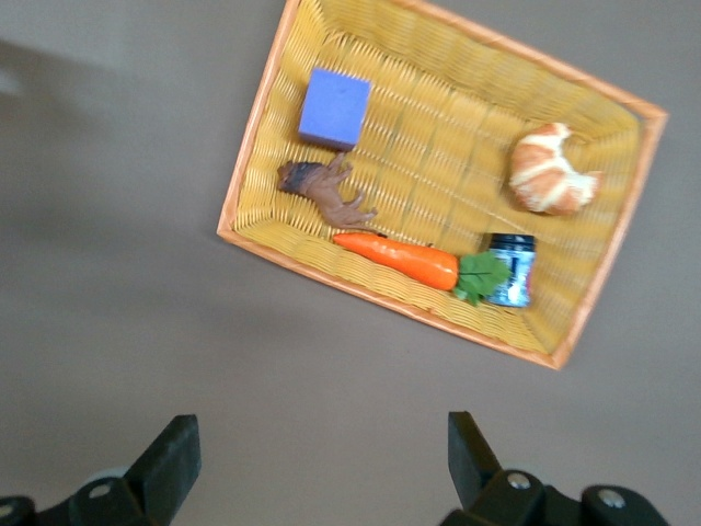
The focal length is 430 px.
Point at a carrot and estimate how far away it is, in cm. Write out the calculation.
Pixel: (429, 265)
Edge pixels: (335, 234), (458, 275)
Apparent span = sqrt((458 - 335)**2 + (275 - 234)**2) = 130 px
True span ~ 14.1 cm
Distance = focal length * true span / apparent span = 430 * 14.1 / 130 = 46.6 cm
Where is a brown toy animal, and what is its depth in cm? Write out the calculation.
Pixel: (314, 181)
Edge pixels: (319, 210), (350, 165)
Apparent span = sqrt((350 - 319)**2 + (210 - 165)**2) = 55 px
True span ~ 5.9 cm
Distance = focal length * true span / apparent span = 430 * 5.9 / 55 = 46.1 cm
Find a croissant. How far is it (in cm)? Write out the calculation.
Pixel: (546, 183)
Edge pixels: (523, 137), (578, 210)
Apparent span = sqrt((578 - 523)**2 + (210 - 137)**2) = 91 px
True span ~ 9.7 cm
Distance = focal length * true span / apparent span = 430 * 9.7 / 91 = 45.8 cm
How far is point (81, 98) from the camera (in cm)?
46.5
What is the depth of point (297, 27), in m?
0.410
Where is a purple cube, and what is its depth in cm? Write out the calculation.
Pixel: (336, 99)
Edge pixels: (305, 103), (362, 117)
Apparent span = sqrt((362 - 305)**2 + (117 - 103)**2) = 59 px
True span ~ 5.7 cm
Distance = focal length * true span / apparent span = 430 * 5.7 / 59 = 41.5 cm
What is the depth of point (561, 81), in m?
0.421
